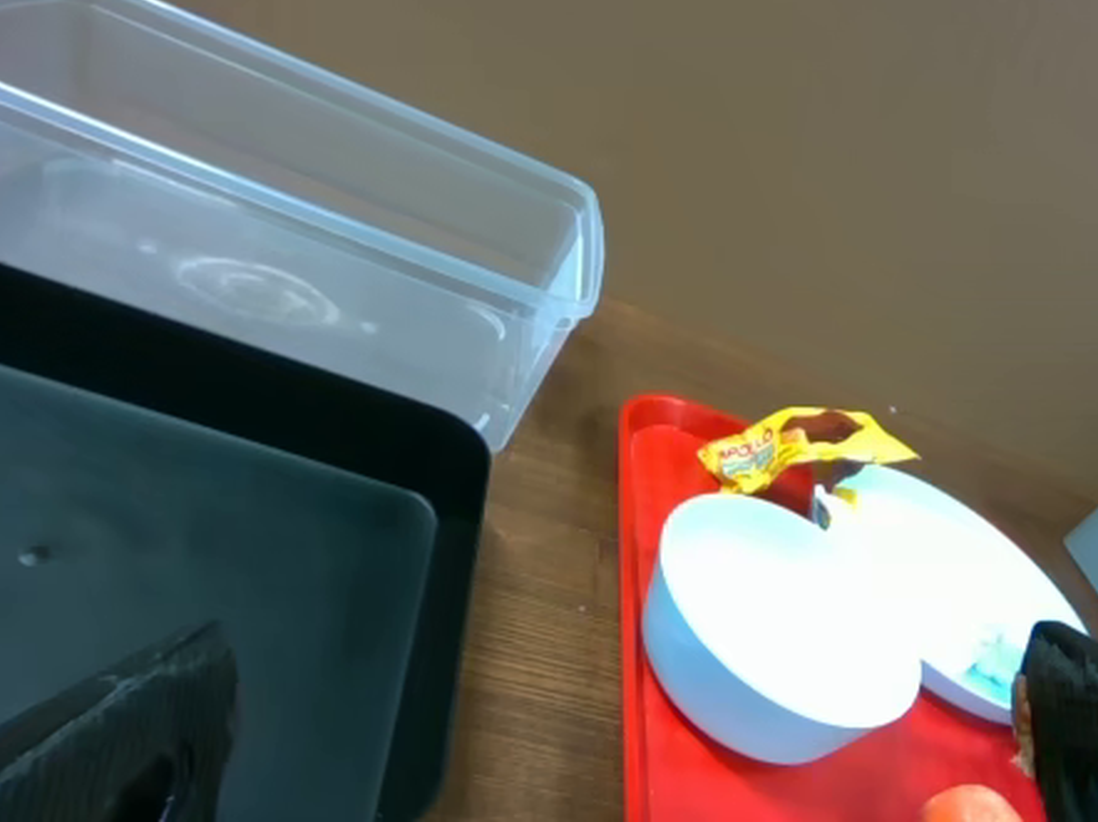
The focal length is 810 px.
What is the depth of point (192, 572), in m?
0.271
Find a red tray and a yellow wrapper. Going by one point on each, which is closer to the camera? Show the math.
Red tray: pixel (940, 748), depth ~ 36.1 cm
Yellow wrapper: pixel (801, 435), depth ~ 43.6 cm
Comparison: 36.1 < 43.6
Answer: red tray
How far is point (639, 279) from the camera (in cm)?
62.5
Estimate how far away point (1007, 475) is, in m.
0.681
